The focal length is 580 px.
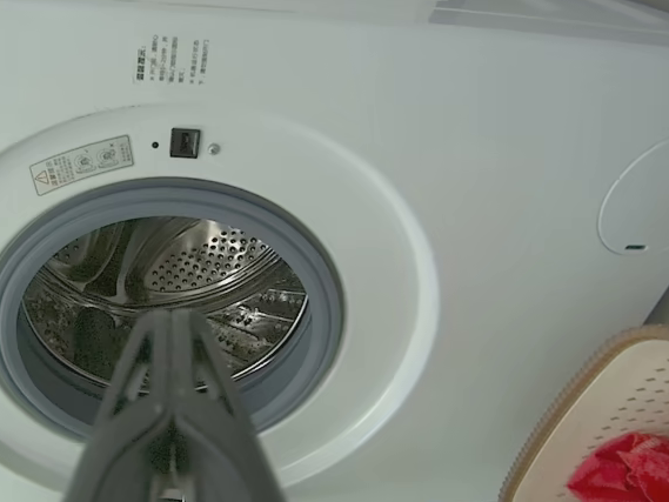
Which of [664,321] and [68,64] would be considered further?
[664,321]

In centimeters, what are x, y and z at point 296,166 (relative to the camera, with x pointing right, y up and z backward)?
(-3.1, 6.6, -47.0)

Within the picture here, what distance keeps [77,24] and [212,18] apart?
0.086 m

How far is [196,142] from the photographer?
43.7cm

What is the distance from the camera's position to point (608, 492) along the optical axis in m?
0.583

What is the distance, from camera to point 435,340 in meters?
0.591

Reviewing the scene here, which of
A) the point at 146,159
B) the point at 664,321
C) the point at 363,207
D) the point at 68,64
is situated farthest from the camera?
the point at 664,321

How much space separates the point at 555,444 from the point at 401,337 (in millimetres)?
164

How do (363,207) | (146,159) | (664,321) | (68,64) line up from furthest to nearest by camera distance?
1. (664,321)
2. (363,207)
3. (146,159)
4. (68,64)

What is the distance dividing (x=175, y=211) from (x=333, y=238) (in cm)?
13.7

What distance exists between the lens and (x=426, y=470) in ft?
2.332

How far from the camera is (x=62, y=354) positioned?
64.7 centimetres

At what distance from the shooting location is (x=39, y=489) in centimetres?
58.6

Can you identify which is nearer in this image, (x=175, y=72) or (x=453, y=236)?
(x=175, y=72)

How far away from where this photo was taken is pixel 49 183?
1.377ft

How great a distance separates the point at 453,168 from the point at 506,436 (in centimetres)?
35.8

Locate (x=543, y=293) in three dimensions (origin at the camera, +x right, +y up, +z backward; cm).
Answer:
(17.9, -4.0, -59.0)

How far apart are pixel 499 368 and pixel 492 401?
0.048 m

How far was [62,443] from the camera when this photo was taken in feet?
1.903

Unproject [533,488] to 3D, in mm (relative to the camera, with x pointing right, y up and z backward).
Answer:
(185, -229, -614)

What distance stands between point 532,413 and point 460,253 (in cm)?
25.1

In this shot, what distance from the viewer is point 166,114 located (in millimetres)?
417
